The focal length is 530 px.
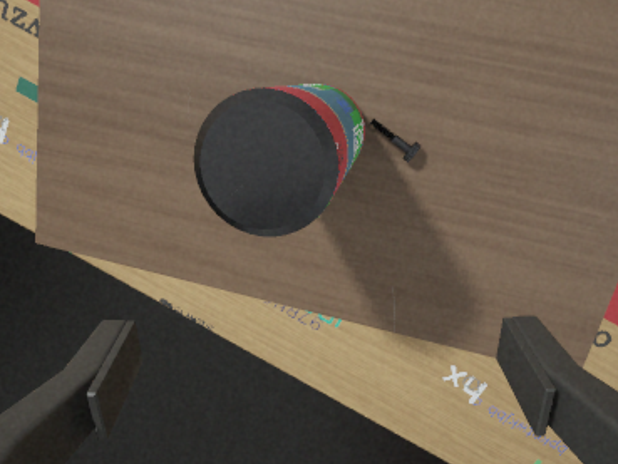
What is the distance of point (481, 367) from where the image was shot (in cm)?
33.5

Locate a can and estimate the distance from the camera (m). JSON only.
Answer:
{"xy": [277, 154], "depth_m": 0.182}

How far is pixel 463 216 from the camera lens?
12.23 inches

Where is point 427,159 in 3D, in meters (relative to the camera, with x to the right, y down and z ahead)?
(0.069, -0.041, 0.305)

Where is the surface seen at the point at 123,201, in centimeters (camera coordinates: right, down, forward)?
(-12.2, -2.0, 34.6)

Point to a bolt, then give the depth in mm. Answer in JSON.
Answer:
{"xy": [397, 141], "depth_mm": 297}

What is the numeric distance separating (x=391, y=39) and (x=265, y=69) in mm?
73

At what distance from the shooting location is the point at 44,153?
1.136ft

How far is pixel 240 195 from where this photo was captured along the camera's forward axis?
18.9 centimetres

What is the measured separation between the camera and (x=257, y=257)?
34.0 cm

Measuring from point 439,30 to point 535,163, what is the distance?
0.09 meters

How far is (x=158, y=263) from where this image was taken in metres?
0.35

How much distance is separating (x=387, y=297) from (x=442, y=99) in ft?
0.40

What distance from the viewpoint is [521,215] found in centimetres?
30.5

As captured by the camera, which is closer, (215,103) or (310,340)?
(215,103)

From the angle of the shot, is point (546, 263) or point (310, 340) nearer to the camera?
point (546, 263)

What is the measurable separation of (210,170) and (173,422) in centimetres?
154.6

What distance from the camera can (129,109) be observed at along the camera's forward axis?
12.91 inches

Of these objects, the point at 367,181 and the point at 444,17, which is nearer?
the point at 444,17
